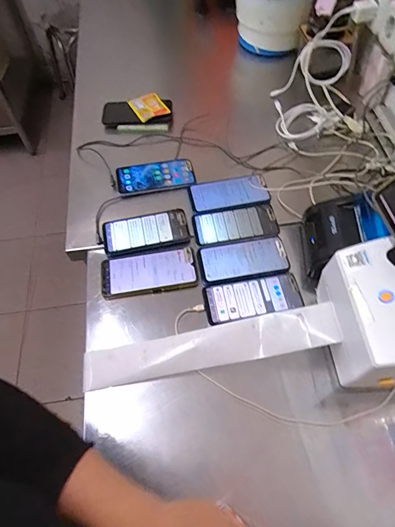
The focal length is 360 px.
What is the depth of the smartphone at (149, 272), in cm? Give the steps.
Edge pixels: (101, 281), (195, 266)
Real size parallel to the image plane: about 17.2 cm
Size in pixels = sqrt((195 - 101)^2 + (281 - 266)^2) = 95 px
Distance from the camera = focal length * real size / size in pixels = 360 * 17.2 / 95 = 65.2 cm
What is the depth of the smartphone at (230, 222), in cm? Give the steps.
Edge pixels: (194, 231), (276, 219)
Real size parallel to the image plane: about 16.2 cm
Size in pixels = sqrt((276 - 194)^2 + (231 - 219)^2) = 83 px
Distance from the camera = focal length * real size / size in pixels = 360 * 16.2 / 83 = 70.3 cm
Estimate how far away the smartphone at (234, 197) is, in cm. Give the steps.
Edge pixels: (190, 201), (267, 190)
Real size parallel to the image plane: about 15.9 cm
Size in pixels = sqrt((267 - 190)^2 + (201 - 190)^2) = 78 px
Distance from the camera = focal length * real size / size in pixels = 360 * 15.9 / 78 = 73.4 cm
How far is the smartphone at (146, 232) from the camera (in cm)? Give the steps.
Edge pixels: (102, 241), (188, 225)
Real size parallel to the image plane: about 16.8 cm
Size in pixels = sqrt((188 - 102)^2 + (241 - 225)^2) = 87 px
Distance from the camera = focal length * real size / size in pixels = 360 * 16.8 / 87 = 69.5 cm
